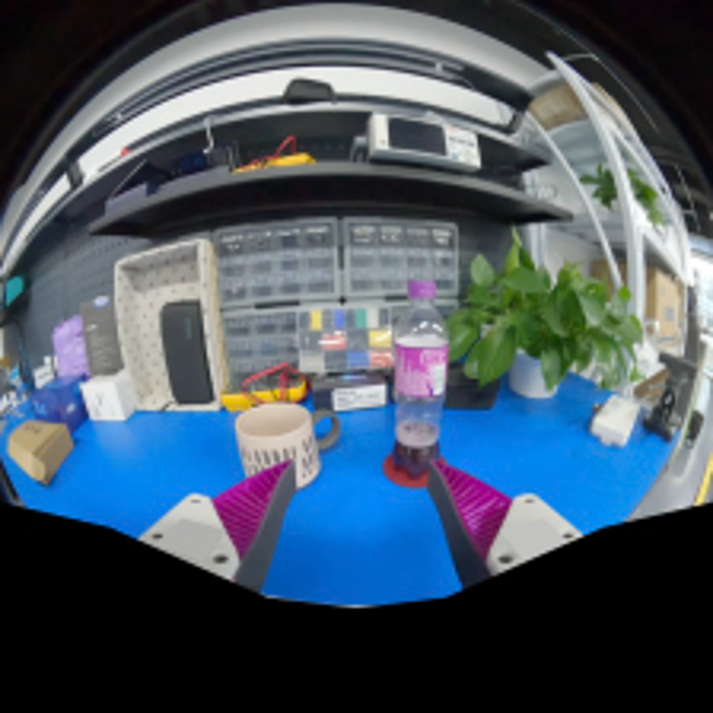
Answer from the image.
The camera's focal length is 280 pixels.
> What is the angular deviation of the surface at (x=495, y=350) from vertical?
Around 29°
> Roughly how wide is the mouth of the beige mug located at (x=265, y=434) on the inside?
Around 9 centimetres
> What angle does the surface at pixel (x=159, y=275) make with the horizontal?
Around 88°
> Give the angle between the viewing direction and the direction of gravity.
Around 74°
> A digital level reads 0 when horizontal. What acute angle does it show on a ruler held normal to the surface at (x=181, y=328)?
Around 2°
